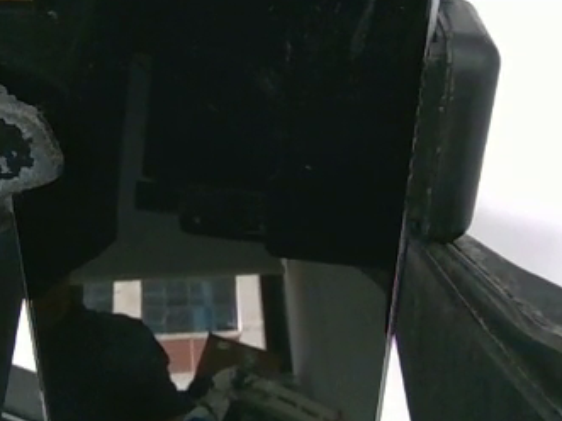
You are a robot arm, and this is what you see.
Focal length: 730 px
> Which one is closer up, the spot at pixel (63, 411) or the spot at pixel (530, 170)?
The spot at pixel (63, 411), it seems.
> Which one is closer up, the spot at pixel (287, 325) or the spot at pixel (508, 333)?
The spot at pixel (508, 333), it seems.
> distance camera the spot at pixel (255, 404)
Its depth is about 0.144 m.
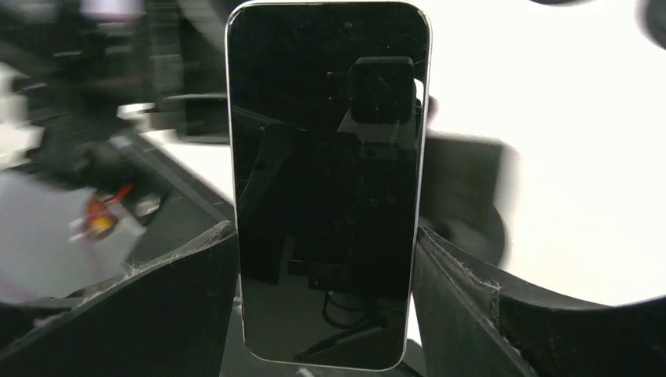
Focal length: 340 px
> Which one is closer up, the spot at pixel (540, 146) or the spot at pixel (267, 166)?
The spot at pixel (267, 166), it seems.
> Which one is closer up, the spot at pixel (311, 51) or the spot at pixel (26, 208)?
The spot at pixel (311, 51), it seems.
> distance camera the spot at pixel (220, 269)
Its depth is about 0.114 m.
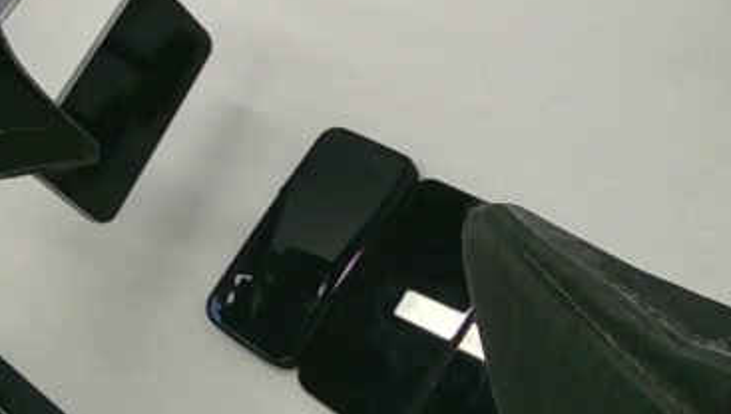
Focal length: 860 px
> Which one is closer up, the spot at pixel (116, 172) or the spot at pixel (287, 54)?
The spot at pixel (116, 172), it seems.
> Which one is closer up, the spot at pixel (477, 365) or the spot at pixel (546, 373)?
The spot at pixel (546, 373), it seems.
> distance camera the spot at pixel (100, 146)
Its depth is about 0.486 m.
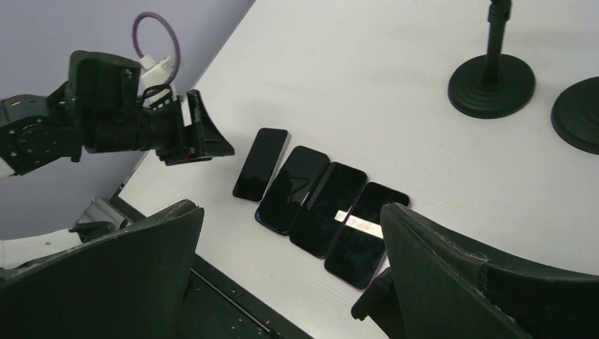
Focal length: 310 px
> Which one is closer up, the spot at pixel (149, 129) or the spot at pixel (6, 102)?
The spot at pixel (6, 102), it seems.
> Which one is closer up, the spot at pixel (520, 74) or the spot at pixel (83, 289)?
The spot at pixel (83, 289), it seems.
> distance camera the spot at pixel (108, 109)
Its depth is about 0.365 m.
